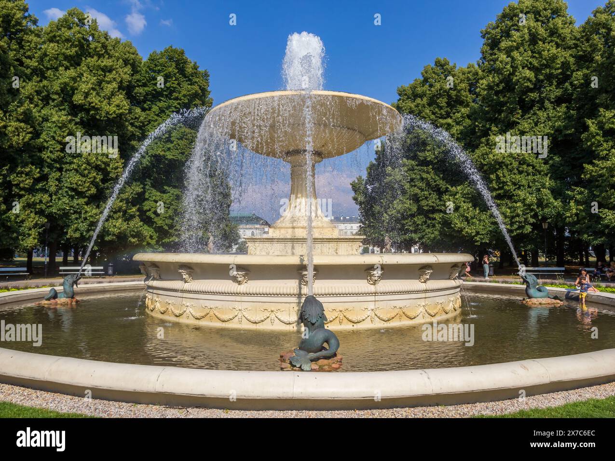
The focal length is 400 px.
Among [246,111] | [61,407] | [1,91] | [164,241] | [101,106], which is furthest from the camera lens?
[164,241]

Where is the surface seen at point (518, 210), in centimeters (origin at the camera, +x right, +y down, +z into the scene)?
(1161, -110, 2190)

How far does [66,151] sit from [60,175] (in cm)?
136

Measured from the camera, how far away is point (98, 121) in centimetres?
2306

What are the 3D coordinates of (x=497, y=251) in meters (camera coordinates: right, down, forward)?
(19.08, 2.16, 40.12)

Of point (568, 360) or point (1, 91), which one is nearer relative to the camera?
point (568, 360)

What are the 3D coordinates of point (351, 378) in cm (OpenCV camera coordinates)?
(44, 150, 401)

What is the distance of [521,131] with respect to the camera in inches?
906

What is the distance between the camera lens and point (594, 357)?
4.72 meters

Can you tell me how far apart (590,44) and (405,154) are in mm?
11907

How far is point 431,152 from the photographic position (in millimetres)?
26787

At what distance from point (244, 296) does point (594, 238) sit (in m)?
19.3

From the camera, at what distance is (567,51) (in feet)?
74.9

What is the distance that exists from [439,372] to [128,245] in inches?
959

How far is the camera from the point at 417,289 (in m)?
8.81

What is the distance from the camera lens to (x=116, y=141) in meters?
22.7

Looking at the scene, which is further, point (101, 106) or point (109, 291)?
point (101, 106)

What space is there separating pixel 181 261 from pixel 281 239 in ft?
9.07

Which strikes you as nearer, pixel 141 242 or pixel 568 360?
pixel 568 360

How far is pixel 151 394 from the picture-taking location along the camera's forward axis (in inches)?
160

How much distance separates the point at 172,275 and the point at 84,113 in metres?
17.6

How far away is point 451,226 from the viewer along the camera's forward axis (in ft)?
80.3

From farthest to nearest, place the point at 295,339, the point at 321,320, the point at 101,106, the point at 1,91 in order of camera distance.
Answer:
1. the point at 101,106
2. the point at 1,91
3. the point at 295,339
4. the point at 321,320
